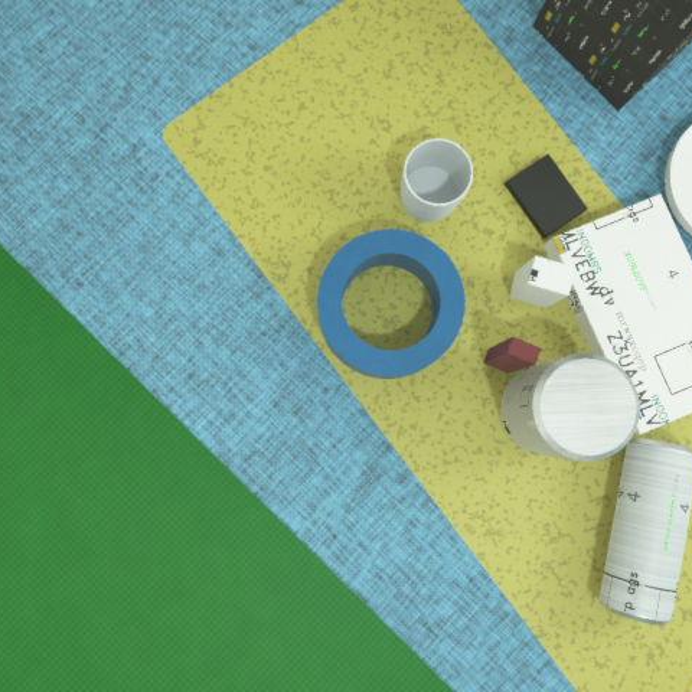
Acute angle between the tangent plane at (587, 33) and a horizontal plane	90°
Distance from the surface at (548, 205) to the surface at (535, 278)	9.4 cm
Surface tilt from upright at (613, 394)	90°
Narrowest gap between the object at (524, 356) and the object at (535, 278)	4.6 cm
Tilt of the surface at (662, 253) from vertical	90°
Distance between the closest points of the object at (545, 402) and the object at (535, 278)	4.8 cm
